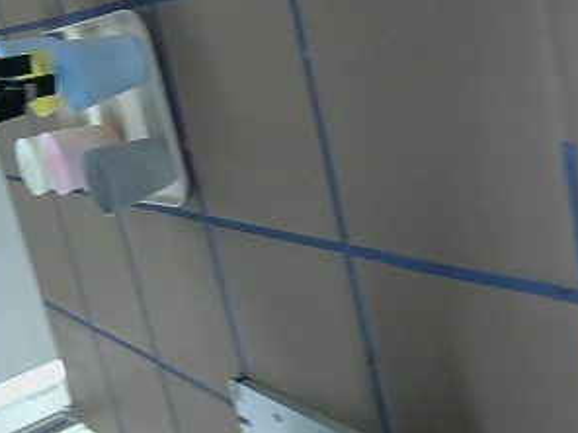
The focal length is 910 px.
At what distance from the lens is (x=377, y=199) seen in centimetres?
72.2

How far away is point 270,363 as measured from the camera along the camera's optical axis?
961 millimetres

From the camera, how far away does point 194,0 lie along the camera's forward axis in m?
0.846

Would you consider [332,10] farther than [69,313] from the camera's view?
No

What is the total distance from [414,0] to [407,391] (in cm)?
33.1

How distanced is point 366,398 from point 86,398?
86.3 cm

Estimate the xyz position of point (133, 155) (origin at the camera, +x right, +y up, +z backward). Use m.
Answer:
(-0.166, 0.066, -0.959)

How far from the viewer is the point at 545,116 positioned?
564 mm

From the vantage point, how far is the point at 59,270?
1.457 meters

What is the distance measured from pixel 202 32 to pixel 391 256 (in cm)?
28.8

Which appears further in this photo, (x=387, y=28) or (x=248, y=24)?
(x=248, y=24)

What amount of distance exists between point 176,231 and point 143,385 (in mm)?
349

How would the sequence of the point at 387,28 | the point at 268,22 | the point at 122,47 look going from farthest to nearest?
1. the point at 122,47
2. the point at 268,22
3. the point at 387,28

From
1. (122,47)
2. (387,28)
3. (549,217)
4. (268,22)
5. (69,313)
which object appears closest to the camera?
(549,217)

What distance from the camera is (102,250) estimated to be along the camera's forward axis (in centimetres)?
126.2

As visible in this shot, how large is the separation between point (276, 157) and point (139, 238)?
37.1 centimetres

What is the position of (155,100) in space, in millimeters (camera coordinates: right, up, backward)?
(-144, 126, -970)

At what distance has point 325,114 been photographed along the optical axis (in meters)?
0.741

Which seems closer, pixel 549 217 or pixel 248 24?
pixel 549 217

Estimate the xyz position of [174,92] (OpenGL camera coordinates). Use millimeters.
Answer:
(-119, 129, -939)

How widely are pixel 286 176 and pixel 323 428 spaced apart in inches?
10.17

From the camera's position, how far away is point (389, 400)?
802 millimetres

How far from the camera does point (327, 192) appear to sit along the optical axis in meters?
0.775
